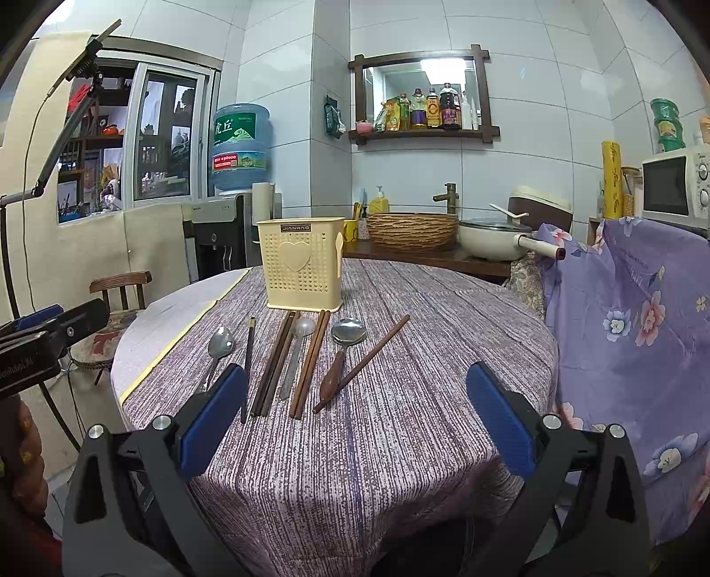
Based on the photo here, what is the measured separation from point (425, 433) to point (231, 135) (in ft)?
3.819

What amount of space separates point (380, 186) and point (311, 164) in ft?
1.304

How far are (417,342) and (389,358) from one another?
5.6cm

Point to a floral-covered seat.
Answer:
(629,320)

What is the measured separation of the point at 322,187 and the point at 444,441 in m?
1.167

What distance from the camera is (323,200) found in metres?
1.197

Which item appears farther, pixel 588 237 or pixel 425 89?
pixel 425 89

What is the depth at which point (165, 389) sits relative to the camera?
0.231 metres

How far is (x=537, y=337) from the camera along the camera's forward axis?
333 millimetres

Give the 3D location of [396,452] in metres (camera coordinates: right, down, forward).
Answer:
(0.031, 0.127, 0.180)

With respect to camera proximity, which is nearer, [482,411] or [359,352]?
[482,411]

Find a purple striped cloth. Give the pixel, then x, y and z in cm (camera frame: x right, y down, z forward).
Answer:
(399, 444), at (3.4, 12.4, 18.8)

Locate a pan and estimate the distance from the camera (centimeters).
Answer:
(496,244), 79.3 centimeters

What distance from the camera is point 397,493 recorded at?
144 millimetres

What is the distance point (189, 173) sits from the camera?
3.448ft

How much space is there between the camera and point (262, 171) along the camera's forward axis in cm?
105.9

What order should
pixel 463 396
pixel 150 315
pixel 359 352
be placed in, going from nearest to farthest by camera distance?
pixel 463 396, pixel 359 352, pixel 150 315

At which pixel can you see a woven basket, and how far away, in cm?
(412, 231), 94.6 cm

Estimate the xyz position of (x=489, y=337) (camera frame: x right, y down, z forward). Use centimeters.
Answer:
(19.0, 7.2, 35.2)

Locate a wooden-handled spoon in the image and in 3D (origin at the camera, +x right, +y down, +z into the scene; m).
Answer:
(340, 355), at (-0.018, 0.078, 0.306)

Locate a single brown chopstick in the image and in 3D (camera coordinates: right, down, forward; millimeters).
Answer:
[364, 362], at (10, 87, 307)

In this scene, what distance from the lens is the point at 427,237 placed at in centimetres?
95.3

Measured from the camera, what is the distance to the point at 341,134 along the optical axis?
1137 millimetres
